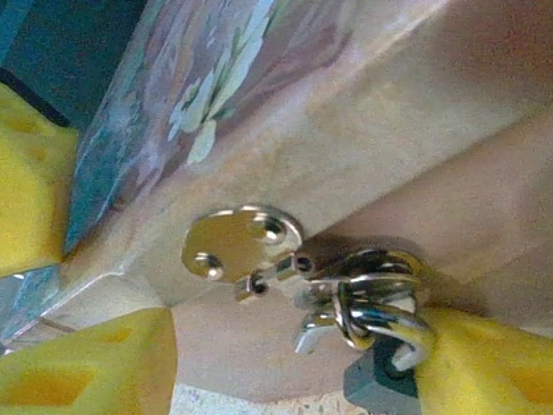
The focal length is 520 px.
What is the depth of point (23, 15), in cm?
62.6
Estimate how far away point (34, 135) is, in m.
0.115
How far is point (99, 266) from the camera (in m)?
0.089
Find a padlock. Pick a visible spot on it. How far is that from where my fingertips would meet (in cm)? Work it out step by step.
Where the fingertips would meet: at (293, 333), depth: about 9.3 cm
Padlock: at (374, 381), depth: about 8.6 cm
Forward = object depth - fingertip depth = 8.6 - 9.3 = -0.7 cm
Right of the fingertips: about 1.3 cm
Down from the fingertips: about 0.5 cm
Straight-line distance = sqrt(forward^2 + right^2 + down^2) = sqrt((-0.7)^2 + 1.3^2 + 0.5^2) = 1.6 cm
